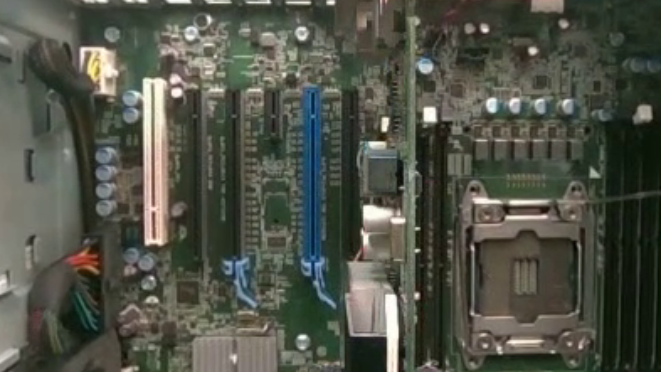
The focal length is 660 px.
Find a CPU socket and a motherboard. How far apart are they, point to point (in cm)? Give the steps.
CPU socket: pixel (523, 249), depth ~ 35.9 cm
Motherboard: pixel (258, 130), depth ~ 35.4 cm
Gap in the image plane ~ 15.7 cm
Depth gap = 35.9 - 35.4 = 0.5 cm
Distance = sqrt(gap in the image plane**2 + depth gap**2) = sqrt(15.7**2 + 0.5**2) = 15.7 cm
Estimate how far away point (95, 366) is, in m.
0.298
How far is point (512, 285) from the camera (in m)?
0.359
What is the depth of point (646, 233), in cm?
36.2
